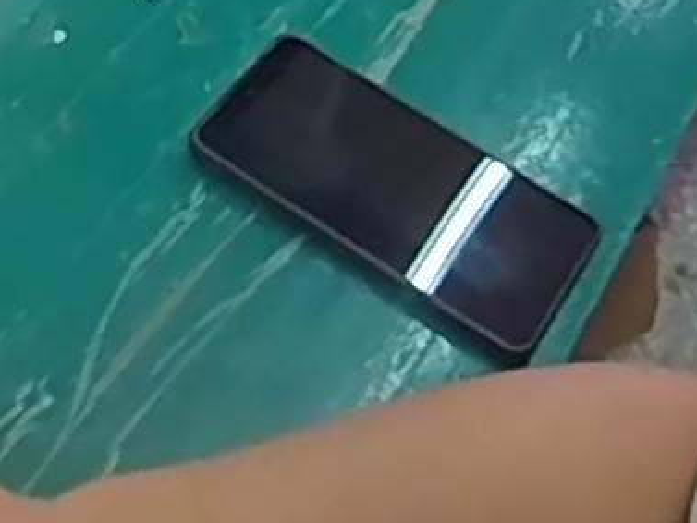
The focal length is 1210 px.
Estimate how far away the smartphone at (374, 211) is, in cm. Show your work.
Edge pixels: (237, 82), (565, 300)
Physical span across the line of sight ≈ 16.4 cm
Span in the image = √((565 − 237)² + (300 − 82)²) = 394 px
Distance = focal length × physical span / span in the image = 1210 × 16.4 / 394 = 50.4 cm
